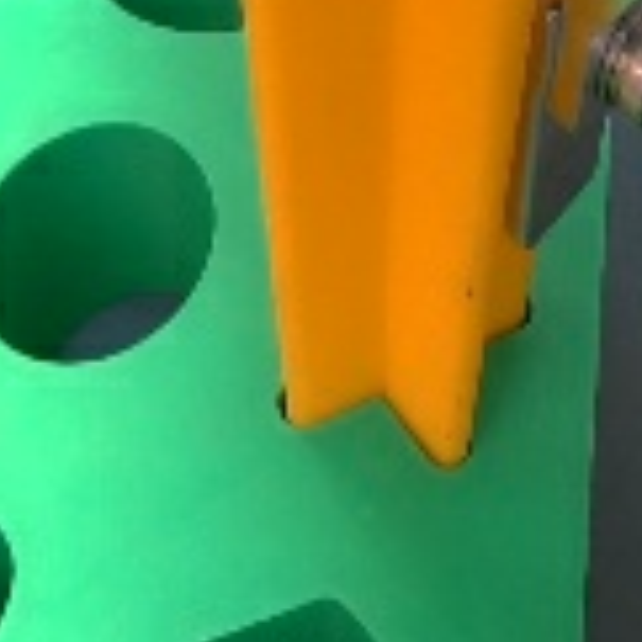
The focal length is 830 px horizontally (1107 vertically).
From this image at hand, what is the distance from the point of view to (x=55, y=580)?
131 mm

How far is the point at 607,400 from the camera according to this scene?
22.2cm

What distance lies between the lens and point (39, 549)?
0.440ft

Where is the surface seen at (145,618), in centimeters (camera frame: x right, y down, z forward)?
(-2.6, 3.3, 12.8)

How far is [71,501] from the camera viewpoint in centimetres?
13.8

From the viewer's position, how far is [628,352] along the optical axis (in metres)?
0.228

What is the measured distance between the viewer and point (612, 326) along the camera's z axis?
23.4 centimetres

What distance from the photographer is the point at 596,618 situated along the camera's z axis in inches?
7.68

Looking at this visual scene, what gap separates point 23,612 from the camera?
129 mm

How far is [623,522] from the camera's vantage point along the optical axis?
0.205m

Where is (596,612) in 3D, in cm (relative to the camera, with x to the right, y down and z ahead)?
(6.7, 5.3, 19.6)
